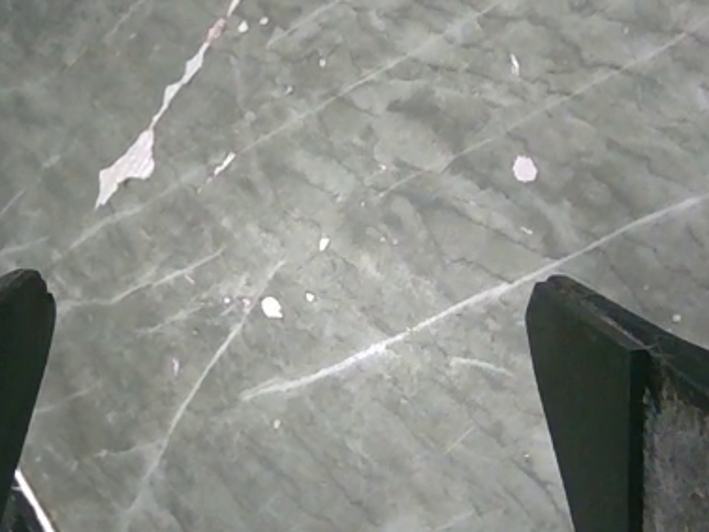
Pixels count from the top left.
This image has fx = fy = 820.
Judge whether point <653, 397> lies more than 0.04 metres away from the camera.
Yes

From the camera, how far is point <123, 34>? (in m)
Approximately 0.302 metres

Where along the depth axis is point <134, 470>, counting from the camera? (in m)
Approximately 0.302 metres

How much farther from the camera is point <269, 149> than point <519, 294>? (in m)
Approximately 0.039 metres

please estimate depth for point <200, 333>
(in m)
Approximately 0.285 metres

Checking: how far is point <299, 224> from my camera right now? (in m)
Approximately 0.265 metres

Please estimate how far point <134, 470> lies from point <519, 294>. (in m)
Approximately 0.159 metres

